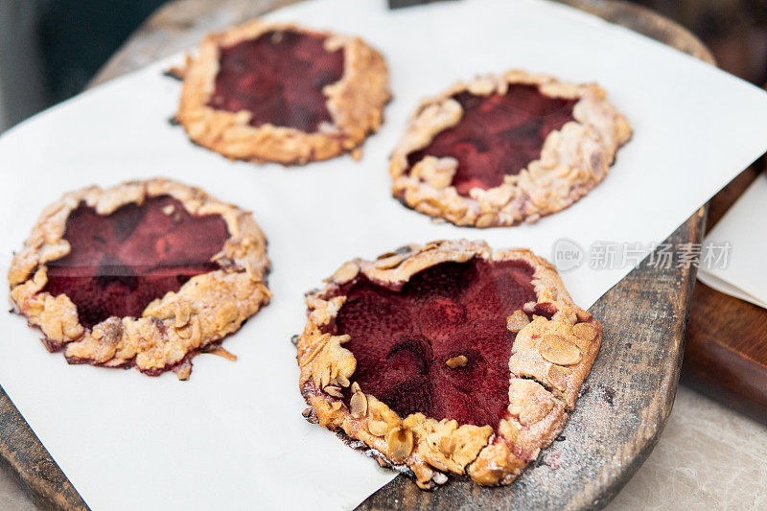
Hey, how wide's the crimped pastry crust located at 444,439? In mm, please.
I'd put it at 117 mm.
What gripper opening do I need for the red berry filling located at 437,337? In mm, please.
Around 81 mm across.
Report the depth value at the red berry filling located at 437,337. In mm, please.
The camera is 436 mm from the red berry filling located at 437,337.
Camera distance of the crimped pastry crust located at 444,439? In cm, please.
Around 39.9 cm.
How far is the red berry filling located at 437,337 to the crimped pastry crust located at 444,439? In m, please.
Straight line: 0.052 m.
